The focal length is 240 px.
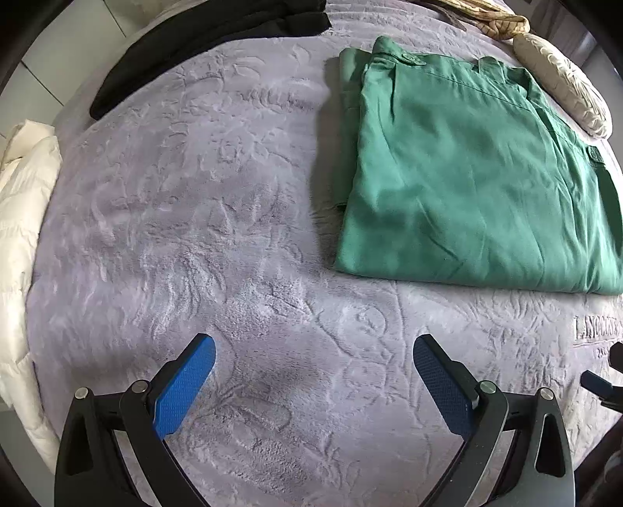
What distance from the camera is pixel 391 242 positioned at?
6.91 inches

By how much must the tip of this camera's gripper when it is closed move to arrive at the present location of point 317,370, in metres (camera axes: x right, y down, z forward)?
(0.004, 0.048, 0.046)

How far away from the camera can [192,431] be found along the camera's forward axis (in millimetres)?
164

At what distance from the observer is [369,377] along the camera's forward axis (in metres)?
0.174

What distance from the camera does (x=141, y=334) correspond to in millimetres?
183

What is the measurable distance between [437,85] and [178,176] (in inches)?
11.98

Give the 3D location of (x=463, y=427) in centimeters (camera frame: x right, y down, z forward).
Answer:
(5.0, 5.4, 5.4)

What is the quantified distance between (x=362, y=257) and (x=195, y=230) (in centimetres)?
14.7

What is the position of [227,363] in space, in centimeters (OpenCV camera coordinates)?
(-7.0, 8.3, 17.9)

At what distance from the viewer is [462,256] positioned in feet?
0.579

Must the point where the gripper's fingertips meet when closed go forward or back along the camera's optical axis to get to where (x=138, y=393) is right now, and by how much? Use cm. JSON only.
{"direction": "back", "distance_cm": 7.3}

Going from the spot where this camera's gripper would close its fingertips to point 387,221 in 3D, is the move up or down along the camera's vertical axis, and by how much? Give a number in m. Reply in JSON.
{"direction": "up", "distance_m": 0.067}

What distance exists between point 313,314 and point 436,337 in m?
0.109

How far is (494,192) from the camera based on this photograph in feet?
0.606

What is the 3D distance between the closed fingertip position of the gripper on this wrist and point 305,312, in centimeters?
5.7

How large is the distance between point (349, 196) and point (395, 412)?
7.21 inches

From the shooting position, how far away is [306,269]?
193mm

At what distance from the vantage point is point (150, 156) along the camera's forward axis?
211 mm

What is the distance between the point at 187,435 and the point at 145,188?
255mm

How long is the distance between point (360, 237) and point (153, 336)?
0.205m

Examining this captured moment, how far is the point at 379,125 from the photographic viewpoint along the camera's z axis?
19.5cm

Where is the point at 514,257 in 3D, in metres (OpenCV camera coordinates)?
(0.204, -0.007, 0.181)
